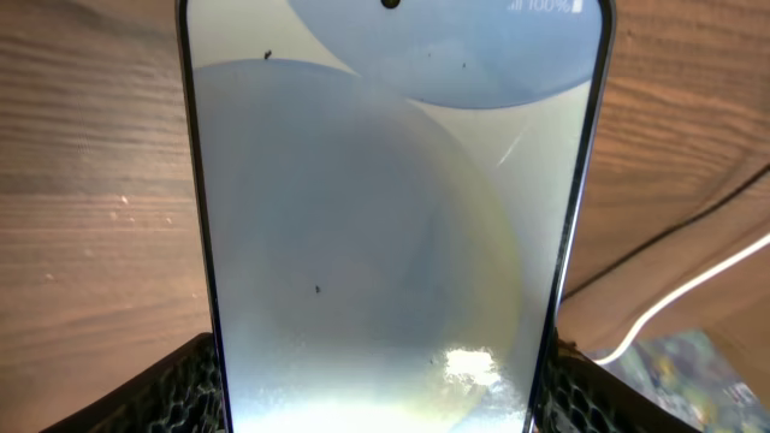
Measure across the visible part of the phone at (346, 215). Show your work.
Physical size ≈ 7.6 cm
Endpoints: (200, 215), (575, 215)
Size in pixels = 575 - 200 = 375 px
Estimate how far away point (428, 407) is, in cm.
9.1
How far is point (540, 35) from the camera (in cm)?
6.7
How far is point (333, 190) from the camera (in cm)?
7.6
